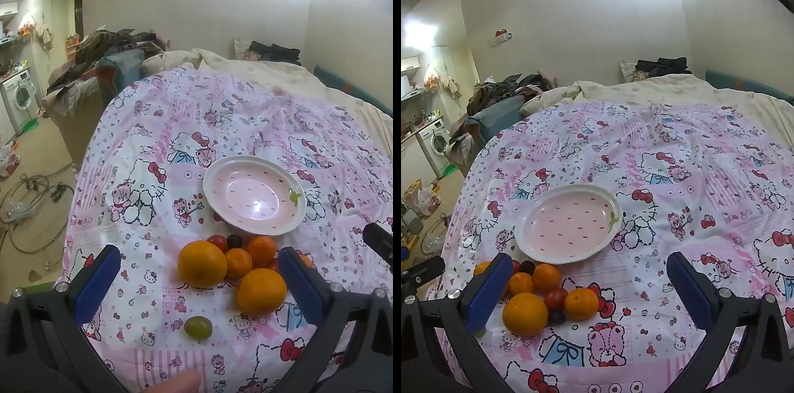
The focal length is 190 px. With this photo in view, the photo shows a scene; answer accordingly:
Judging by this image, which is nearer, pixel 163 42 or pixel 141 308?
pixel 141 308

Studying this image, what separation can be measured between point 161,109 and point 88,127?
424 mm

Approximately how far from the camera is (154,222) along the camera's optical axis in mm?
269

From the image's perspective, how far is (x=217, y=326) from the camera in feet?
0.606

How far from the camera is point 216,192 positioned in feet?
1.093

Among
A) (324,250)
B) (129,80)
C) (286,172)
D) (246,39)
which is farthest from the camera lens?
(246,39)

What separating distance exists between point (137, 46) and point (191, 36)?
729mm

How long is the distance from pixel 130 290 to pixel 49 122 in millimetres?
2356

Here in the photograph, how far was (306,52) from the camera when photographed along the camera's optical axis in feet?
3.512

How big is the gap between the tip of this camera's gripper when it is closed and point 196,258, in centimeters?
8.4

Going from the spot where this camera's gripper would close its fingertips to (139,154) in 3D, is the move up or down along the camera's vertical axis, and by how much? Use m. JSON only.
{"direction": "up", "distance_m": 0.115}

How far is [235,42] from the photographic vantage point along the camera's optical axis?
116.6cm

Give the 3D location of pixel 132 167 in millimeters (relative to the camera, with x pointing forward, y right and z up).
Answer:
(334, -120, 53)

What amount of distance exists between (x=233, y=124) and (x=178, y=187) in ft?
0.897

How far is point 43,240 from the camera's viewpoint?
0.725 metres

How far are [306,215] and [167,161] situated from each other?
29.4 cm

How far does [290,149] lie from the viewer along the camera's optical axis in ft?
1.460

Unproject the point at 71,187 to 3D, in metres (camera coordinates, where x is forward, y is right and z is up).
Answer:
(0.946, -0.755, 0.048)

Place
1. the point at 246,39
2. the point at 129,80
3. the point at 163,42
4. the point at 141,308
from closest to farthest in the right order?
the point at 141,308 → the point at 129,80 → the point at 163,42 → the point at 246,39

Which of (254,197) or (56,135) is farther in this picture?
(56,135)

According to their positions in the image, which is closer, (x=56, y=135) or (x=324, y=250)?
(x=324, y=250)

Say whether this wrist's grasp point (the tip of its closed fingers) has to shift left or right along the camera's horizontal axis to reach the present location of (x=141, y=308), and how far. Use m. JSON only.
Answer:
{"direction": "left", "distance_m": 0.066}

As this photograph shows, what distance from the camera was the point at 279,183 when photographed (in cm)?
36.2

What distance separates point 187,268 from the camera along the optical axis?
207mm

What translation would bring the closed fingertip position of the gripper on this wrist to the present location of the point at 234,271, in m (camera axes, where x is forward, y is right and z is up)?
(0.096, 0.048, -0.065)

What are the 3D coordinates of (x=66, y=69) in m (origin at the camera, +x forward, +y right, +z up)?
(0.610, -0.667, 0.650)

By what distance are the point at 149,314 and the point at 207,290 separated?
0.081 metres
